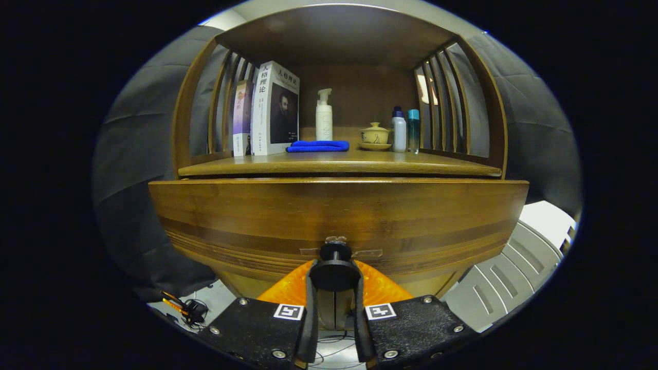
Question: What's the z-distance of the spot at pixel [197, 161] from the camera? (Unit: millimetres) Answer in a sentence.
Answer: The spot at pixel [197, 161] is at a depth of 233 mm.

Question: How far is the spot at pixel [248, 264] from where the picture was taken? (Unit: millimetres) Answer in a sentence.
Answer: Measured from the camera, the spot at pixel [248, 264] is 158 mm away.

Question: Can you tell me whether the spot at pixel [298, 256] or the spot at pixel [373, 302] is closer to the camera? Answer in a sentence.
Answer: The nearer to the camera, of the spot at pixel [298, 256] and the spot at pixel [373, 302], is the spot at pixel [373, 302].

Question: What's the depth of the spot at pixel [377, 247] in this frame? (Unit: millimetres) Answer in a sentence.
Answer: The camera's distance to the spot at pixel [377, 247] comes out to 148 mm.

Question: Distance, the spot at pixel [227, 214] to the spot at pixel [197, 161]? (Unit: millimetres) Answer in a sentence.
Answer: From the spot at pixel [227, 214] to the spot at pixel [197, 161] it is 195 mm.

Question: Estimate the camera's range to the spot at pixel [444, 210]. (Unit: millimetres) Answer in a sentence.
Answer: The estimated depth of the spot at pixel [444, 210] from the camera is 136 mm.

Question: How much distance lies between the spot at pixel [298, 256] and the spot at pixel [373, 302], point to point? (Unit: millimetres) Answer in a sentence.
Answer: Measured point to point, the spot at pixel [298, 256] and the spot at pixel [373, 302] are 97 mm apart.

